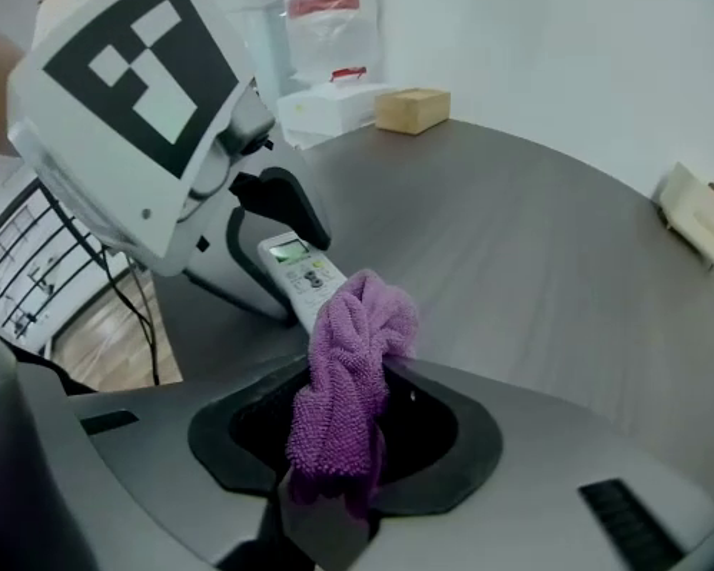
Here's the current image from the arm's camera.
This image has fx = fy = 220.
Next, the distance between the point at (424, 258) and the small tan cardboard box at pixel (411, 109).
39.8 cm.
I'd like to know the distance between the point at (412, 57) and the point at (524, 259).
68.1 cm.
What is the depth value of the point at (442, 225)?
22.7 cm.
